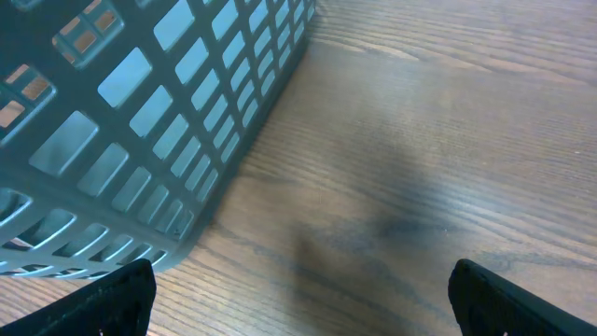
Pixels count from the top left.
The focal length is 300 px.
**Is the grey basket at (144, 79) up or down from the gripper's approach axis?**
up

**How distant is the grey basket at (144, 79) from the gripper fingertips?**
approximately 10.9 cm

